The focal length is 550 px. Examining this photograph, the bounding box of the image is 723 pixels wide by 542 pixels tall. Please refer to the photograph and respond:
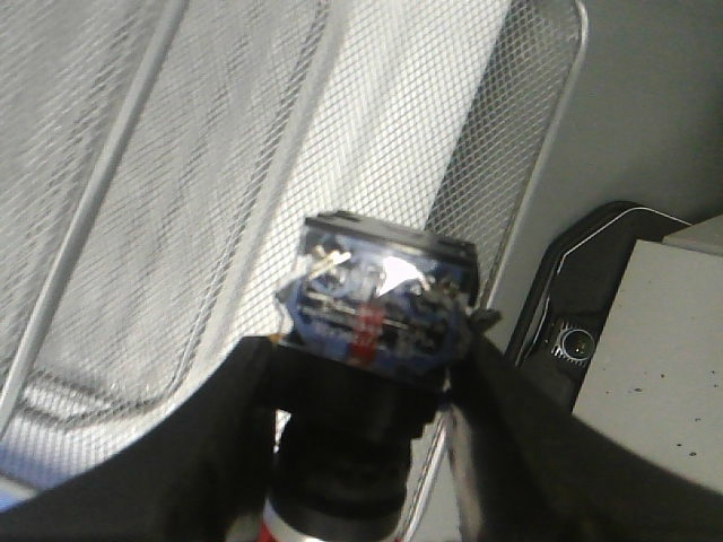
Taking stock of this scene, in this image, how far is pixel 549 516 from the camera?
6.4 cm

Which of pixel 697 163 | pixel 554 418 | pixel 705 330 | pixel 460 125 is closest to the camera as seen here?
pixel 554 418

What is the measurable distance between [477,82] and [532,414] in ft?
0.936

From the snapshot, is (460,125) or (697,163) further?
(697,163)

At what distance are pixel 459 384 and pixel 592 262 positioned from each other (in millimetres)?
977

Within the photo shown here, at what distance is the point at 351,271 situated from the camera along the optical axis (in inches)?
4.13

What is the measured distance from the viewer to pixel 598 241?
1014mm

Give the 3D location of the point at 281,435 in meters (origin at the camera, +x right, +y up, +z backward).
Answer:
(-0.016, -0.039, -0.114)

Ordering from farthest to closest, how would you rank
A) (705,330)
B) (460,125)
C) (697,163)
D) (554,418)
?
(697,163), (705,330), (460,125), (554,418)

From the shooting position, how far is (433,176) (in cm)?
33.6

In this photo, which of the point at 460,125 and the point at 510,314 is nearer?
the point at 460,125

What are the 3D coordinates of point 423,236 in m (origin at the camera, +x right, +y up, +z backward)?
(0.013, 0.002, -0.114)

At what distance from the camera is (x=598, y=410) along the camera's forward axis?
773mm

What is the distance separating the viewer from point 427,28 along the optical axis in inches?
13.37

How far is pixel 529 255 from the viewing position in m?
1.059

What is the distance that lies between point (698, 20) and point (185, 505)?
1251 mm

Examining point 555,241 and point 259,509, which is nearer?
point 259,509

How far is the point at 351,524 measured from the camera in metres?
0.103

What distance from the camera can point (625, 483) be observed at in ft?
0.216

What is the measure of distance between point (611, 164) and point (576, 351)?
1.214ft

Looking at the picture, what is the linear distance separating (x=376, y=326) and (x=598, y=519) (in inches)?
2.06

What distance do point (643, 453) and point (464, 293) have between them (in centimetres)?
68.7

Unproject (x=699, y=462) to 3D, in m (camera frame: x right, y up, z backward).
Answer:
(0.362, -0.233, -0.598)
